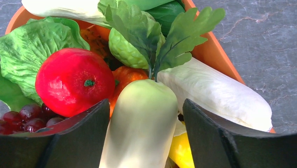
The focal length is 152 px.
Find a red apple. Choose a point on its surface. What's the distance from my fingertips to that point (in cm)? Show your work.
Where the fingertips would meet: at (146, 101), depth ≈ 15.0 cm
Red apple: at (73, 85), depth ≈ 13.5 cm
Forward = object depth − fingertip depth = 13.5 − 15.0 = -1.5 cm
Right of the fingertips ≈ -6.5 cm
Down from the fingertips ≈ -1.5 cm
Distance = √(forward² + right² + down²) = √((-1.5)² + (-6.5)² + (-1.5)²) = 6.8 cm
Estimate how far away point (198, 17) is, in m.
0.141
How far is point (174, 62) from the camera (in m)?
0.163
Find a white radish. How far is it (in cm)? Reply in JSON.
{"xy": [140, 140], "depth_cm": 12.5}
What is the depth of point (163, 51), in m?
0.148
